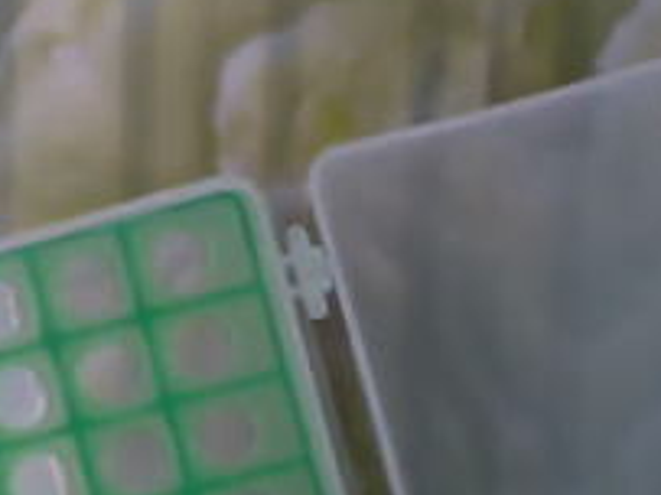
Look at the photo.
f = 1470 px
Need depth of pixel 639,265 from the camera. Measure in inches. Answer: 15.9 in
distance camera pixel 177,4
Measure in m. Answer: 0.409 m
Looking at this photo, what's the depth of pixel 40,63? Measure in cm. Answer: 41.0 cm
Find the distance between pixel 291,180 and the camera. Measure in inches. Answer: 16.1 in
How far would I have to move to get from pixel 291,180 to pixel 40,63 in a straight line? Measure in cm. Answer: 7.7 cm
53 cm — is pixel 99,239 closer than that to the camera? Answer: Yes
